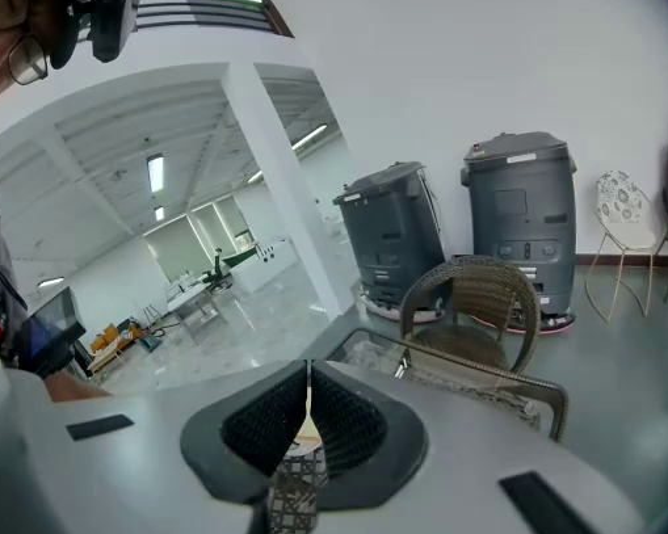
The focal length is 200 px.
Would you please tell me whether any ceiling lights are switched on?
Yes, several are on.
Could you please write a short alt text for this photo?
A gripper holds a utensil with a patterned handle in a bright room with large grey machines and chairs.
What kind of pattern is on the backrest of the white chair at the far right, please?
A grey floral-like pattern
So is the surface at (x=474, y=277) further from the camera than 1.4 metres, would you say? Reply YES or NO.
NO
